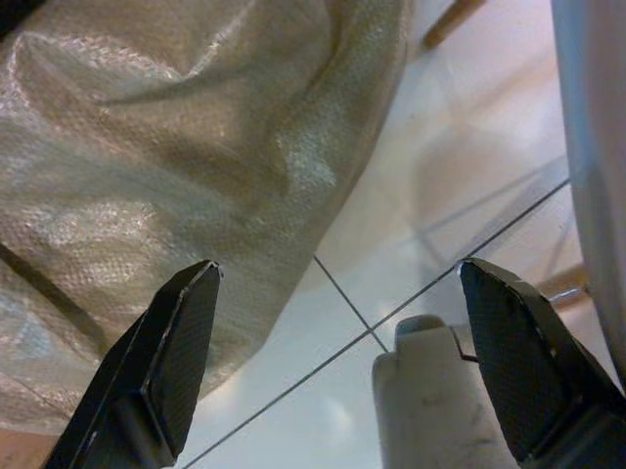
I'm trying to figure out if the spot at pixel [44, 252] or the spot at pixel [610, 383] is closer to the camera. Which? the spot at pixel [610, 383]
I'm trying to figure out if the spot at pixel [196, 359] or the spot at pixel [581, 372] is closer to the camera. Which? the spot at pixel [581, 372]
Give an estimate of the distance between the spot at pixel [161, 435] and the spot at pixel [44, 252]. approximately 12.7 cm
The spot at pixel [93, 390] — depth? approximately 6.9 cm
Give me the depth of the spot at pixel [161, 435]. approximately 7.6 cm
What depth does the camera see the spot at pixel [580, 433] at? approximately 6.8 cm
